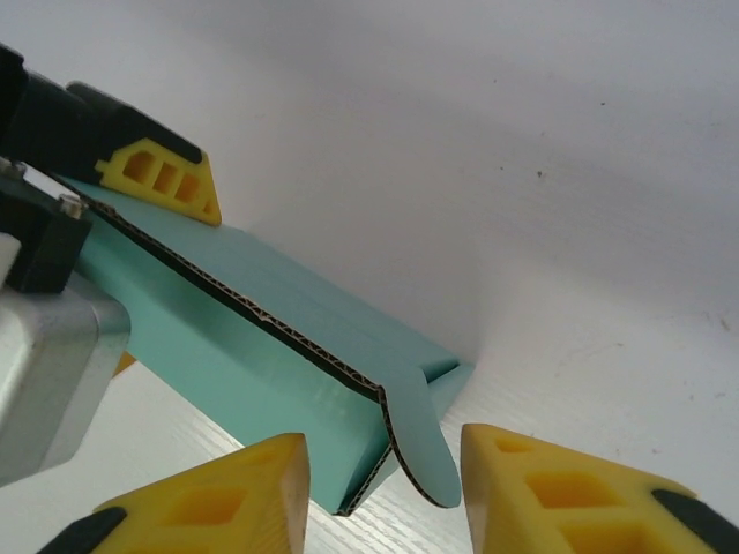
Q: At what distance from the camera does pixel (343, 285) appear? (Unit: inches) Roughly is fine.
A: 10 in
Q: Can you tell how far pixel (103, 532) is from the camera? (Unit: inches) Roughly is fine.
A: 2 in
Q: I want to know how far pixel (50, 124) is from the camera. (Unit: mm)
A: 116 mm
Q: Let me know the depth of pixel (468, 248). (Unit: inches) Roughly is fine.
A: 9 in
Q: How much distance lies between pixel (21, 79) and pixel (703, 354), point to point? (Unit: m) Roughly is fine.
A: 0.25 m
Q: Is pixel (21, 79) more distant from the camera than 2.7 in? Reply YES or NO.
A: YES
